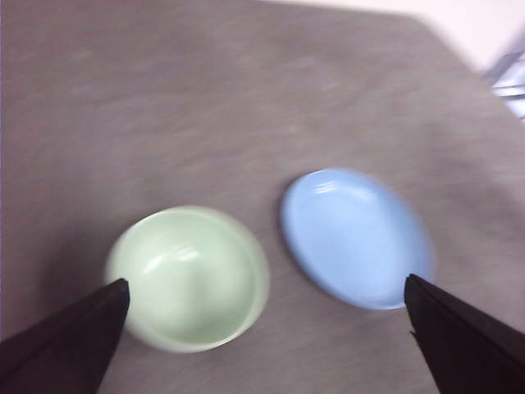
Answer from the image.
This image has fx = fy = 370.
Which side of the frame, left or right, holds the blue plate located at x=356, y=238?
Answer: right
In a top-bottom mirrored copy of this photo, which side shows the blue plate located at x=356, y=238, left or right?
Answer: right
